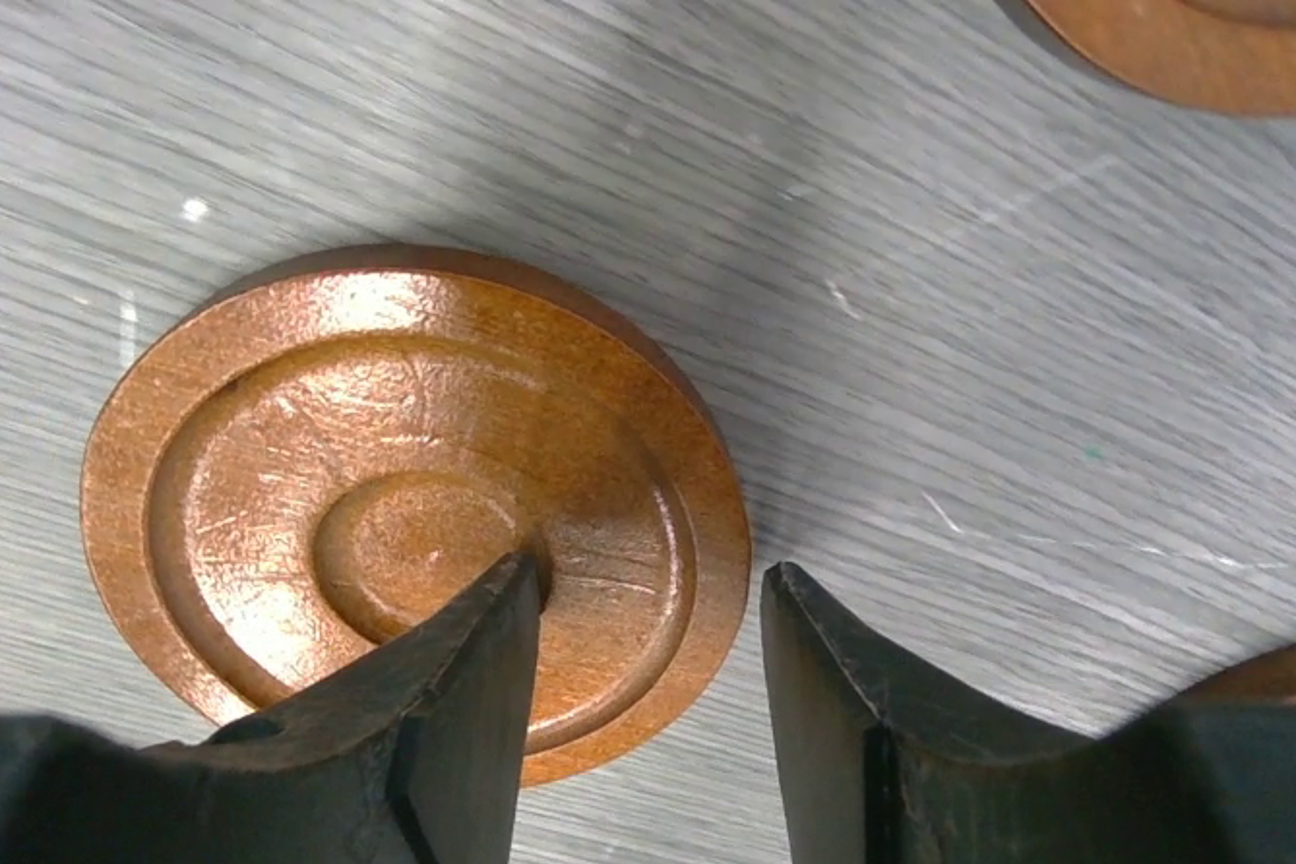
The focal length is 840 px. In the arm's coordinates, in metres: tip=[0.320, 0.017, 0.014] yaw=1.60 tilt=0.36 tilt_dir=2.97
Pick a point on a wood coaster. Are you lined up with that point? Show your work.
Wood coaster: at (405, 415)
Where the gripper would land: (649, 576)
Gap right in the picture ≈ -0.037 m
Gap up in the picture ≈ 0.034 m
Picture right, in the arm's axes = (cos(yaw), sin(yaw)) = (cos(1.60), sin(1.60)) = (-0.029, 1.000)
Picture up, in the arm's axes = (-sin(yaw), cos(yaw)) = (-1.000, -0.029)
Move = gap right × picture right + gap up × picture up = -0.037 × (-0.029, 1.000) + 0.034 × (-1.000, -0.029) = (-0.033, -0.038) m
Target = tip + move = (0.320, 0.017) + (-0.033, -0.038) = (0.287, -0.021) m
Length of the move = √((-0.033)² + (-0.038)²) = 0.050 m
Lined up (within 0.02 m)? 0.050 ≥ 0.02, so no
